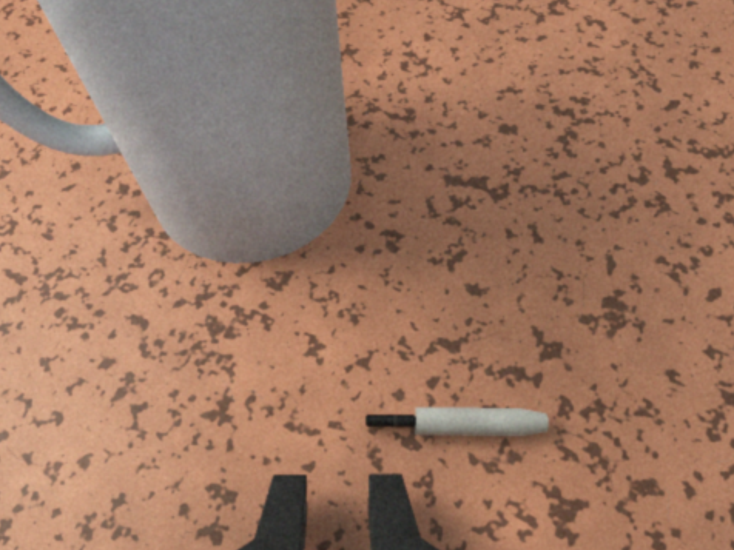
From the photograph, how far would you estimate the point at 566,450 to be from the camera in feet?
0.552

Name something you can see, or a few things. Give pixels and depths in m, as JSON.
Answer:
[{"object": "plug", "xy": [466, 421], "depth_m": 0.166}, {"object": "mug", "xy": [178, 71], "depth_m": 0.138}]

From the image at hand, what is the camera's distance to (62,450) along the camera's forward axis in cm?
17.3

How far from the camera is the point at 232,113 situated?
0.151m

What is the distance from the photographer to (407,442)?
0.171 m

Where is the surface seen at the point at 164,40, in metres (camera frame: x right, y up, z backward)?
(-0.043, 0.050, -0.132)

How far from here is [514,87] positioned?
24.4 cm

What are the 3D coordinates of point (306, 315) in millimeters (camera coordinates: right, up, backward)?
(-19, -13, -194)

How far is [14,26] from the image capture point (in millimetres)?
277

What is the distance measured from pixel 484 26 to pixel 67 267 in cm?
19.0

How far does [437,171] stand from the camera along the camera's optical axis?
22.3 centimetres

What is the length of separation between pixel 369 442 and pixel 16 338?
0.119 meters

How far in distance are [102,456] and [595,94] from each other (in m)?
0.213

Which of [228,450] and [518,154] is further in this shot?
[518,154]

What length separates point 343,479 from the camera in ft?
0.545

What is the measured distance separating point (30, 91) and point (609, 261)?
23.5cm
